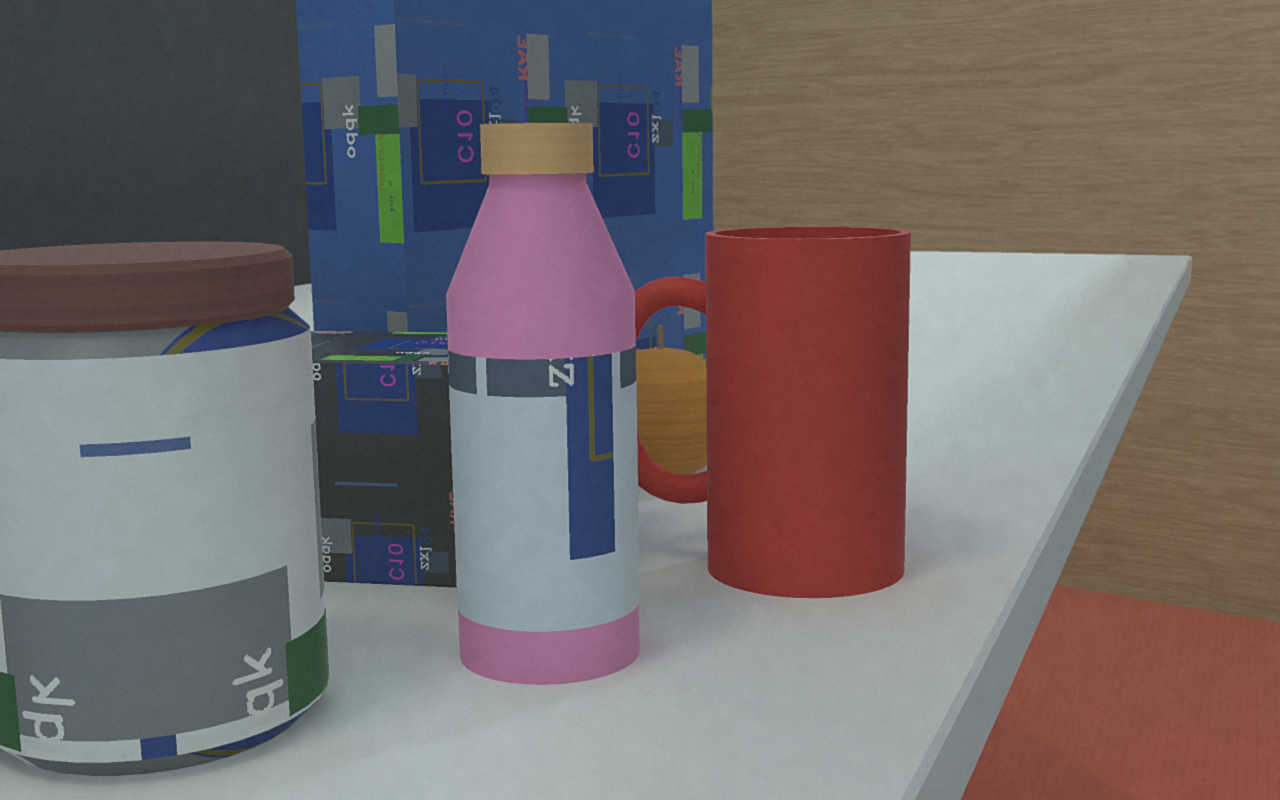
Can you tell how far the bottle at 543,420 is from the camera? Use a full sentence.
The distance from the camera to the bottle at 543,420 is 37.5 centimeters.
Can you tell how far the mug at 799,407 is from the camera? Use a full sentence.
The distance from the camera to the mug at 799,407 is 44.7 centimeters.
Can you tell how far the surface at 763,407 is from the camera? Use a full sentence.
The distance from the camera to the surface at 763,407 is 45.1 centimeters.
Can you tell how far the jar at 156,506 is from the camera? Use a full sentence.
The distance from the camera to the jar at 156,506 is 32.1 centimeters.
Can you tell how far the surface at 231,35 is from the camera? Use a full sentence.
The distance from the camera to the surface at 231,35 is 139.2 centimeters.
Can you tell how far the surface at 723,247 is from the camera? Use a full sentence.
The distance from the camera to the surface at 723,247 is 45.4 centimeters.
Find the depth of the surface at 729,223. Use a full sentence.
The surface at 729,223 sits 360.8 centimeters from the camera.
